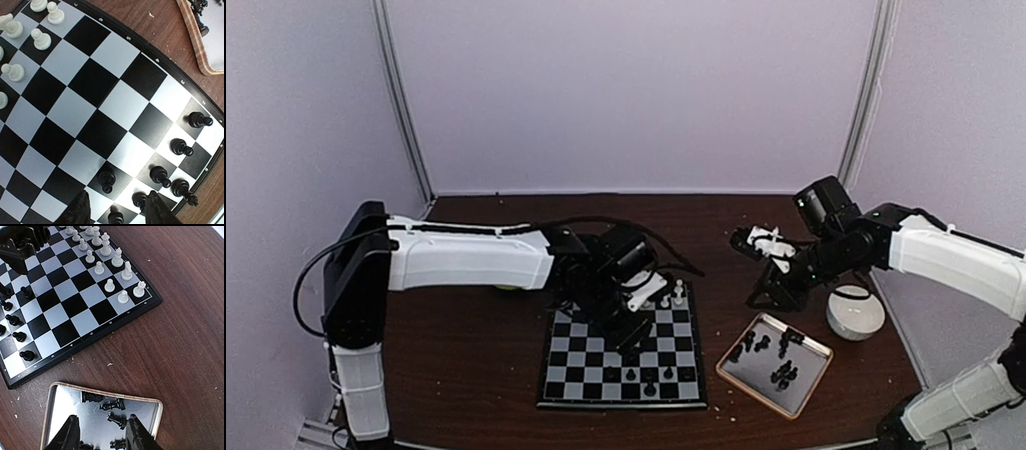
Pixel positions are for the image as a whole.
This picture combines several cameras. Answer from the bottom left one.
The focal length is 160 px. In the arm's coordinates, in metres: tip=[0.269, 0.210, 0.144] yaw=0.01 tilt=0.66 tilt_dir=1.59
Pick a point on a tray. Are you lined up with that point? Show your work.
Tray: at (103, 420)
Spot straight below the gripper: (102, 397)
Error right in the image: about 0.001 m
Error up in the image: about -0.037 m
Image right, in the arm's axes = (cos(yaw), sin(yaw)) = (cos(0.01), sin(0.01)) = (1.000, 0.010)
Image up, in the arm's axes = (-sin(yaw), cos(yaw)) = (-0.010, 1.000)
Move = error right * image right + error up * image up = 0.001 * (1.000, 0.010) + (-0.037) * (-0.010, 1.000) = (0.001, -0.037) m
Goal = tip + move = (0.269, 0.210) + (0.001, -0.037) = (0.270, 0.173) m
Length of the move = sqrt(0.001^2 + (-0.037)^2) = 0.037 m
Lined up (within 0.02 m)? 0.037 >= 0.02, so no
